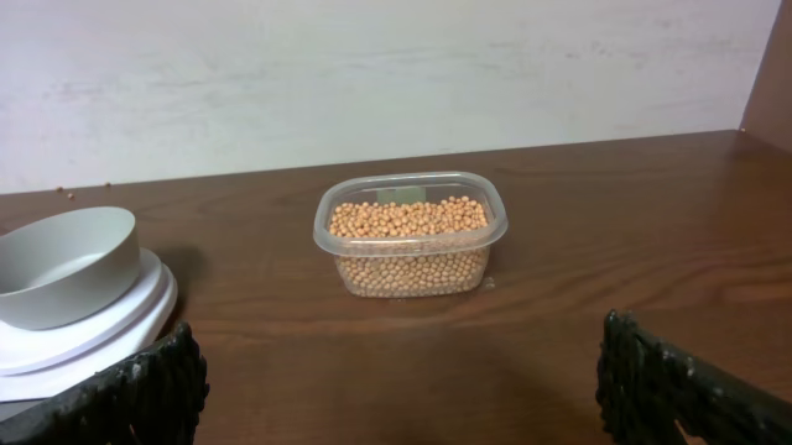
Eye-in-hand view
lateral correction for the white scale @ x=86, y=328 = Left
remaining end effector advance to the white scale @ x=86, y=328 = 0.16 m
